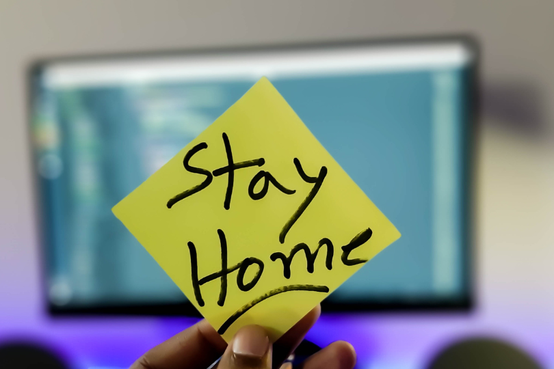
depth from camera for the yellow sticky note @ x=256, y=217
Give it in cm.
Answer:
Maybe 17.2 cm.
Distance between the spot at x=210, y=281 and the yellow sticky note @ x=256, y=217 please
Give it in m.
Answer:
roughly 0.029 m
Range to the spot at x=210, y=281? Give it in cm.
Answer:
17.3 cm.
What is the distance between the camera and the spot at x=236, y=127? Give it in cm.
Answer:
Approximately 17.2 cm.
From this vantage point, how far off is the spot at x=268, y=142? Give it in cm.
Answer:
Maybe 17.2 cm.
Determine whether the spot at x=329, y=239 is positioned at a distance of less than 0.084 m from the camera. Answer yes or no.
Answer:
No.
